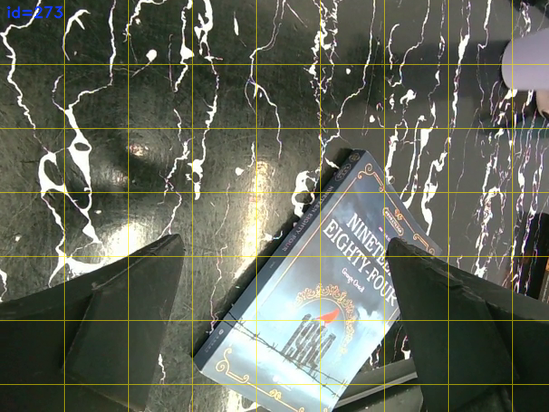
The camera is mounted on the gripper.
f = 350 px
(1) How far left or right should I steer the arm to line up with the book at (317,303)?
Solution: 1 in to the right
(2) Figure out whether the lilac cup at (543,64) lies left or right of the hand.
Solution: right
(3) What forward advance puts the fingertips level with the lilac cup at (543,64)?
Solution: approx. 11 in
